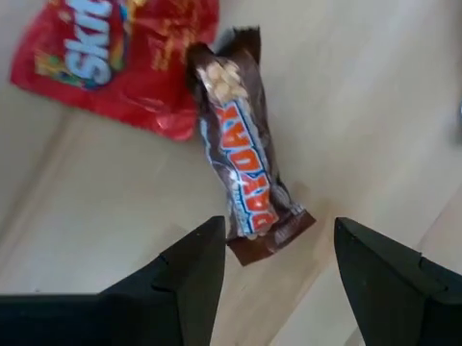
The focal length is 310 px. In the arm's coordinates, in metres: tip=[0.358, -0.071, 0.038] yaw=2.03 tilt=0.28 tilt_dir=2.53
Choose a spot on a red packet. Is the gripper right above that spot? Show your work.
Red packet: pixel (107, 48)
Spot straight below the gripper: (266, 212)
Error right in the image ~ -0.057 m
Error up in the image ~ 0.063 m
Image right, in the arm's axes = (cos(yaw), sin(yaw)) = (cos(2.03), sin(2.03)) = (-0.443, 0.896)
Image up, in the arm's axes = (-sin(yaw), cos(yaw)) = (-0.896, -0.443)
Move = error right * image right + error up * image up = -0.057 * (-0.443, 0.896) + 0.063 * (-0.896, -0.443) = (-0.031, -0.079) m
Goal = tip + move = (0.358, -0.071) + (-0.031, -0.079) = (0.327, -0.150) m
Length of the move = sqrt((-0.031)**2 + (-0.079)**2) = 0.085 m
Lined up (within 0.02 m)? 0.085 >= 0.02, so no
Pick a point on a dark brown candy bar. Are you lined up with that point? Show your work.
Dark brown candy bar: pixel (242, 164)
Spot straight below the gripper: (266, 212)
Error right in the image ~ -0.011 m
Error up in the image ~ 0.021 m
Image right, in the arm's axes = (cos(yaw), sin(yaw)) = (cos(2.03), sin(2.03)) = (-0.443, 0.896)
Image up, in the arm's axes = (-sin(yaw), cos(yaw)) = (-0.896, -0.443)
Move = error right * image right + error up * image up = -0.011 * (-0.443, 0.896) + 0.021 * (-0.896, -0.443) = (-0.014, -0.019) m
Goal = tip + move = (0.358, -0.071) + (-0.014, -0.019) = (0.344, -0.090) m
Length of the move = sqrt((-0.014)**2 + (-0.019)**2) = 0.024 m
Lined up (within 0.02 m)? 0.024 >= 0.02, so no
